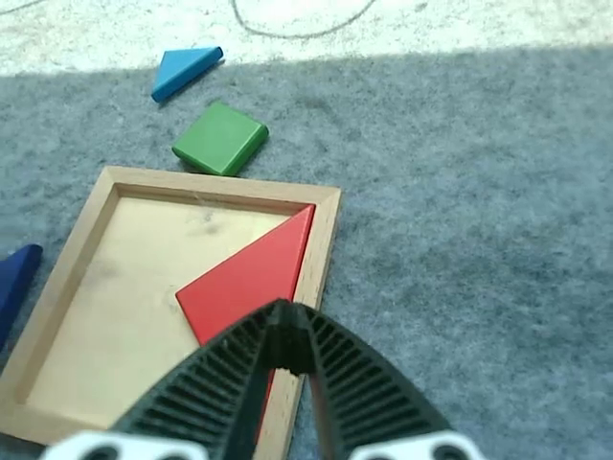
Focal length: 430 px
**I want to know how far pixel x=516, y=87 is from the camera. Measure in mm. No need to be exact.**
approximately 208 millimeters

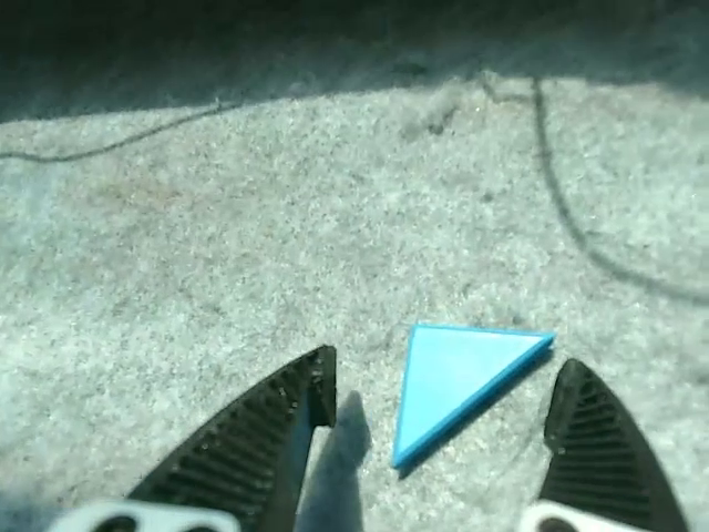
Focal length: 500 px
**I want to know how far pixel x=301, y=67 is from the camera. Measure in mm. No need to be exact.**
approximately 179 millimeters

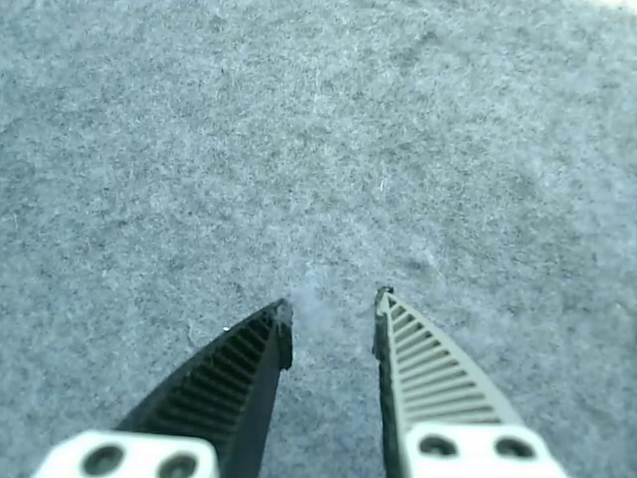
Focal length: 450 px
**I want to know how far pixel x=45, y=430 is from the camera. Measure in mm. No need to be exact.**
approximately 164 millimeters

